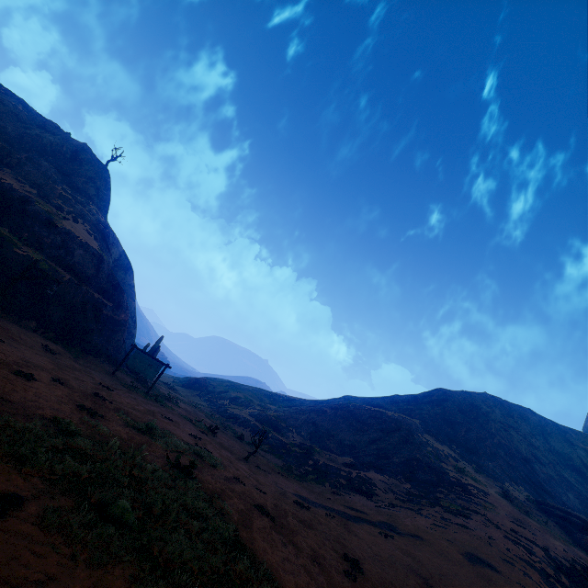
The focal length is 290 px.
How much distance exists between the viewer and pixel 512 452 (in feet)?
121

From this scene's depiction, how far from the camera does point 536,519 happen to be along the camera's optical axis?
22719 mm

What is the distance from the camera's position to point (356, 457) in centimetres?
2847

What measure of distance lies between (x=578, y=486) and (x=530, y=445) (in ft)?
23.0

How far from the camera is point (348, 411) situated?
3741 centimetres

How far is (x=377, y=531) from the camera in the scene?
13.1 m

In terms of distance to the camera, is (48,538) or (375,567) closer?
(48,538)

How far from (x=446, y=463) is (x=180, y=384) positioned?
4066cm

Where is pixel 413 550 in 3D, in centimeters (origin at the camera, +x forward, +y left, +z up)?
(1227, -500, -1071)

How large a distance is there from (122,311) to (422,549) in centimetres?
2518

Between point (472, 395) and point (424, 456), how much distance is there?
27079mm

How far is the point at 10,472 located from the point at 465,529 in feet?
69.9

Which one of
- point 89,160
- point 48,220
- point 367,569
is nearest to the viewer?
point 367,569

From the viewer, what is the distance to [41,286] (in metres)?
17.2

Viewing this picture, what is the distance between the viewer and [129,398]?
1426cm

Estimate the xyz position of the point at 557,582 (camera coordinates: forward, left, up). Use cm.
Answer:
(1437, -1286, -1412)

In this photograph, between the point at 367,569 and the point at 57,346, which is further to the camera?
the point at 57,346

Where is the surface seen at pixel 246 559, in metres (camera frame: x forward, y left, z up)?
(5.25, 0.84, -4.75)

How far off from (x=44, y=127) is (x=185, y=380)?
140 ft

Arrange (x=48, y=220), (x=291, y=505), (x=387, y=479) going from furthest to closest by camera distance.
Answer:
(x=387, y=479) > (x=48, y=220) > (x=291, y=505)

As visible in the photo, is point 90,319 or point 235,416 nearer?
point 90,319

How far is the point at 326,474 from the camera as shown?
22734mm

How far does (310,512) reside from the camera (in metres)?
12.0
